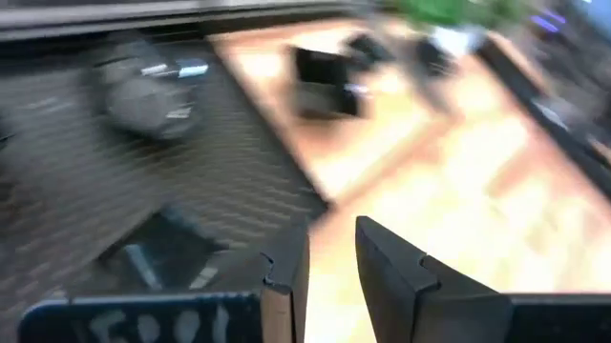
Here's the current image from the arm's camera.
How far must I push the gripper forward so the fingertips line up with the perforated tray located at [88, 177], in centimeters? Tell me briefly.
Answer:
Around 11 cm to go.
From the jaws, how far left or right is the perforated tray located at [88, 177], in centimeters? Tell me briefly.
Answer:
My estimate is 17 cm left.
